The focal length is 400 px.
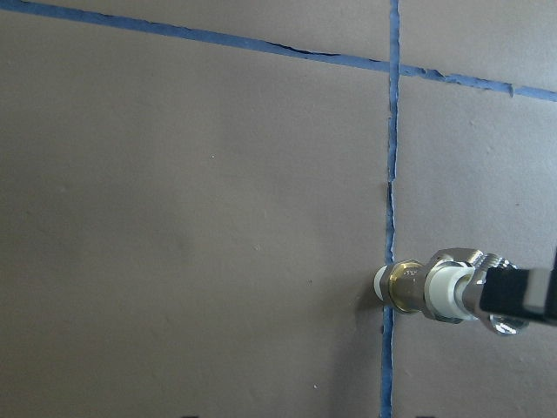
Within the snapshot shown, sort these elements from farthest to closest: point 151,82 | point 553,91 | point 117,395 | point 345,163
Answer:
point 553,91 → point 345,163 → point 151,82 → point 117,395

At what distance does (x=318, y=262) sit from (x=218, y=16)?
0.221 meters

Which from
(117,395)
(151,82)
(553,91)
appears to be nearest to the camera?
(117,395)

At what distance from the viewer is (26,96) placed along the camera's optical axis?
0.982 ft

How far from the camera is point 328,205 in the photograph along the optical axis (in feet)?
1.118

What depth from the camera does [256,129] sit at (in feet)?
1.099

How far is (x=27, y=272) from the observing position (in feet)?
0.938

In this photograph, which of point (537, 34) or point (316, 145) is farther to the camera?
point (537, 34)

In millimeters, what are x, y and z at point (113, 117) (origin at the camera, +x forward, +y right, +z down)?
(311, -127, -72)

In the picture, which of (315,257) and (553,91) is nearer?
(315,257)

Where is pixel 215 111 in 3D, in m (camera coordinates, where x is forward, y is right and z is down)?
(0.329, -0.052, -0.081)

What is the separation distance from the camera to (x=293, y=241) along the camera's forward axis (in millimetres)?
331

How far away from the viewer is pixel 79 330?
0.289 m

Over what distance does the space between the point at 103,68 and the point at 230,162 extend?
0.398 ft

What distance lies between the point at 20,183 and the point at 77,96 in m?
0.077

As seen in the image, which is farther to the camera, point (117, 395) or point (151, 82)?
point (151, 82)

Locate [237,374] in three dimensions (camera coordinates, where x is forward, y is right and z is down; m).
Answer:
(0.308, -0.032, 0.124)

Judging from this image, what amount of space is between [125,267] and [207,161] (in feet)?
0.334

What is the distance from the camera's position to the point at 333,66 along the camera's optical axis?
0.357 metres

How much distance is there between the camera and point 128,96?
0.316 m

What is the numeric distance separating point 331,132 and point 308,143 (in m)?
0.023

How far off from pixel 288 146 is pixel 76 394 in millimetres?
243

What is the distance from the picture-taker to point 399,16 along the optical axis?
0.377 meters
